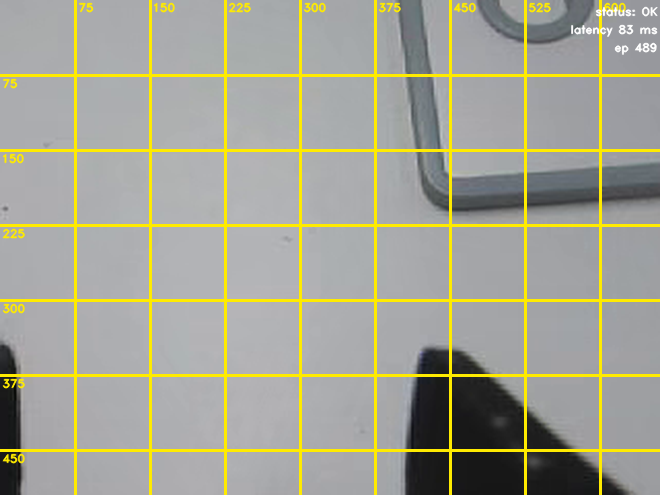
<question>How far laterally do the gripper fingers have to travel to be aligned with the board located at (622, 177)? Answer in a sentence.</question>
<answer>The sideways correction needed to align the end effector with the board located at (622, 177) is 139 mm right.</answer>
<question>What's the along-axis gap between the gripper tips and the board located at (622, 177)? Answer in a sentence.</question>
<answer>Counting only the direction the gripper points, the board located at (622, 177) is ahead of the jaw tips by 212 mm.</answer>
